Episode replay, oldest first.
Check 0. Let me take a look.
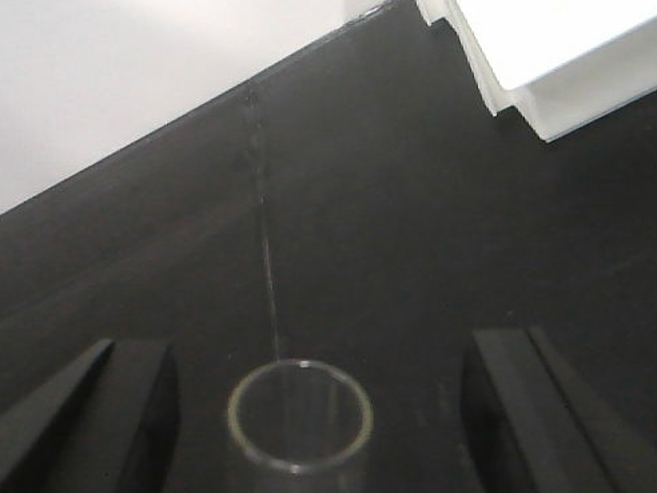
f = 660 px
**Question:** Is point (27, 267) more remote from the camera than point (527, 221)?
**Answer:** Yep

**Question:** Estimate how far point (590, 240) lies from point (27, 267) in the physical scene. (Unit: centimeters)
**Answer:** 43.2 centimeters

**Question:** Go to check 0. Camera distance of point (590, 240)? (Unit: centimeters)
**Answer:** 28.3 centimeters

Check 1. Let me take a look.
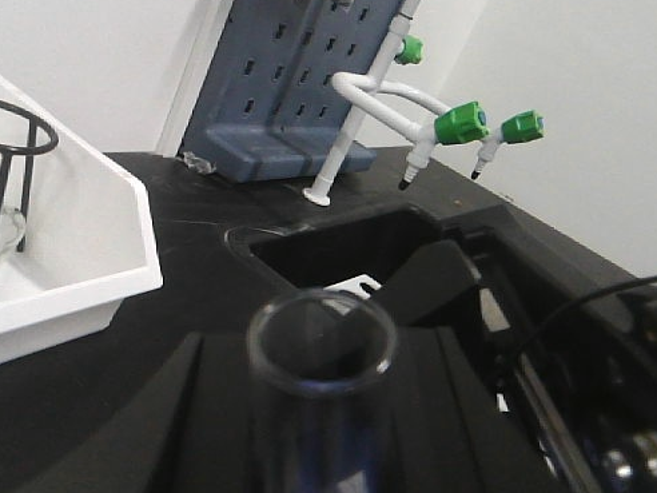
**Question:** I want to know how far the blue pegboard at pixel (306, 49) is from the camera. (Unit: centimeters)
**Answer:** 95.2 centimeters

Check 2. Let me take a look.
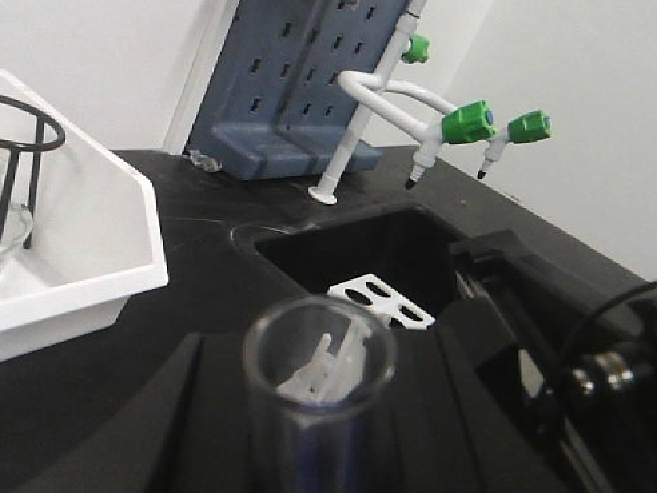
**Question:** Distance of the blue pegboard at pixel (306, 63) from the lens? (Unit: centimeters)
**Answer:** 96.1 centimeters

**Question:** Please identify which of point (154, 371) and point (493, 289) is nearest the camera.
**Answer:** Point (493, 289)

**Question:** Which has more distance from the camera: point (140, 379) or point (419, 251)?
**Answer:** Point (419, 251)

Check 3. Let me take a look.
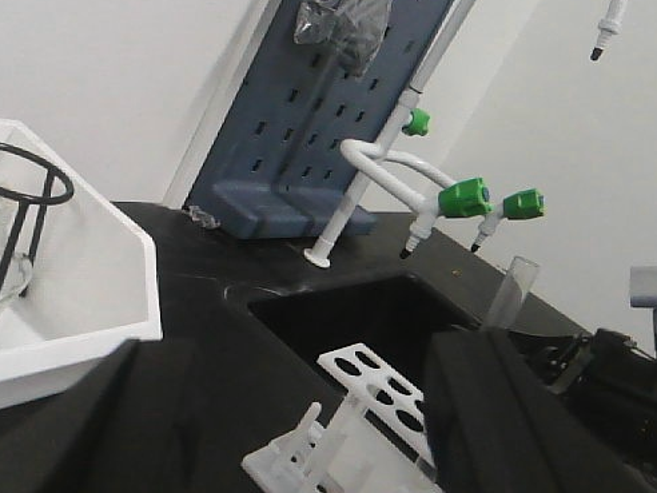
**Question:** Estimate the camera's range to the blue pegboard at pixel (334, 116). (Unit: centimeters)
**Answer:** 102.7 centimeters

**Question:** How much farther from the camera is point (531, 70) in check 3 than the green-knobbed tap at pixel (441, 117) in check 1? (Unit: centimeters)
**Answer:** 72.8 centimeters

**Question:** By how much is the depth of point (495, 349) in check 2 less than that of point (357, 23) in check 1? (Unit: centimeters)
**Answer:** 79.7 centimeters

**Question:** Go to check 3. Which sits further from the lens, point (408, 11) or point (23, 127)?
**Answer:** Point (408, 11)

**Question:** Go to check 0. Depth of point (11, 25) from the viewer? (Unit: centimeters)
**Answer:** 51.7 centimeters

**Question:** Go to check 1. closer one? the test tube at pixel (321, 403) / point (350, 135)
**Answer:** The test tube at pixel (321, 403)

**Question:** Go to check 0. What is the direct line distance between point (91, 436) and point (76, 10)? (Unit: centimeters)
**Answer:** 50.4 centimeters

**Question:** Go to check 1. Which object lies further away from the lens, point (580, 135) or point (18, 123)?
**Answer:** Point (580, 135)

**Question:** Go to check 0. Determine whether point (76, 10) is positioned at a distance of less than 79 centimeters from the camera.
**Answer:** Yep

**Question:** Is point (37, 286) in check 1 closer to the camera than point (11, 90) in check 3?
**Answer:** Yep

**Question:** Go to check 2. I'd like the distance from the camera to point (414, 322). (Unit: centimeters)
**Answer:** 54.6 centimeters

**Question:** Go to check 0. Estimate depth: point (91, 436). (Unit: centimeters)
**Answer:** 9.1 centimeters

